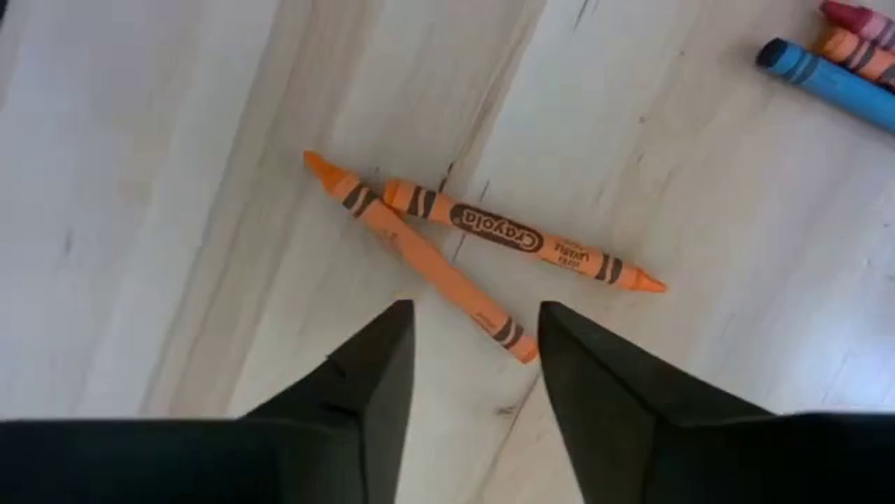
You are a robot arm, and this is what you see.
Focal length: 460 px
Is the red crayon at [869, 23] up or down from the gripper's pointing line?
up
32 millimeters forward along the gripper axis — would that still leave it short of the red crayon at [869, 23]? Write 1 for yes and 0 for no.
1
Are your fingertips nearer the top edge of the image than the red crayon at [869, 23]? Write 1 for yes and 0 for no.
0
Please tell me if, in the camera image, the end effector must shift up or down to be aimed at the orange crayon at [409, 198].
up
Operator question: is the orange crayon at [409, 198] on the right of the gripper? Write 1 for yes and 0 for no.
0
